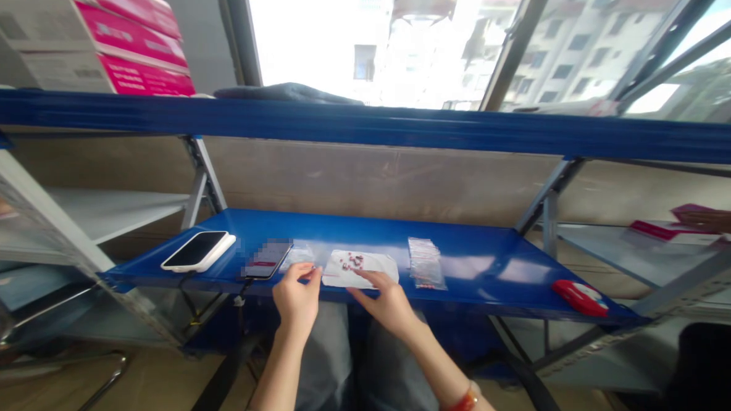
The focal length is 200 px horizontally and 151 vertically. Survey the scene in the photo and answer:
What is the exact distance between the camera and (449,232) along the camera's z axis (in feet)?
2.339

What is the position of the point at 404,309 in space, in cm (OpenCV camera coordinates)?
(5.8, 20.6, 29.3)

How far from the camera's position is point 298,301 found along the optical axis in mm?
272

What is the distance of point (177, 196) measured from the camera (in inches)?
24.94

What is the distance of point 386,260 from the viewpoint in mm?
505

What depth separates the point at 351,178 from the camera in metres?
1.015

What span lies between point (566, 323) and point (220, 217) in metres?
1.199

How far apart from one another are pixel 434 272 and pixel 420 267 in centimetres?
3.5

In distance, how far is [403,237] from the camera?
63.9cm

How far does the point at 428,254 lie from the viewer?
0.517 m

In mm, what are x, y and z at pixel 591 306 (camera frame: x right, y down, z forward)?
(435, 258, 394)

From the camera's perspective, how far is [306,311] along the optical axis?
27.0 centimetres

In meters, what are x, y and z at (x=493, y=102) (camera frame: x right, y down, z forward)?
(0.435, -0.464, 0.696)

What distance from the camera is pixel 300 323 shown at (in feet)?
0.850
